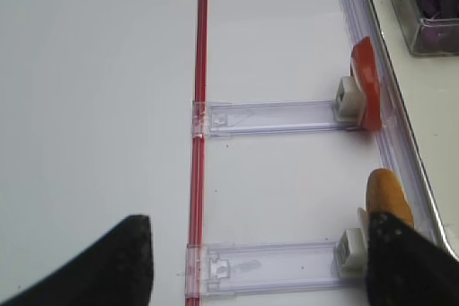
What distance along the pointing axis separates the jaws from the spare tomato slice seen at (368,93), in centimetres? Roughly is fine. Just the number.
25
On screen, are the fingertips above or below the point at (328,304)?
above
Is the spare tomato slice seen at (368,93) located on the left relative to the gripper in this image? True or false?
false
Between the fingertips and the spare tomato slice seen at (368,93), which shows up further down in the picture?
the fingertips
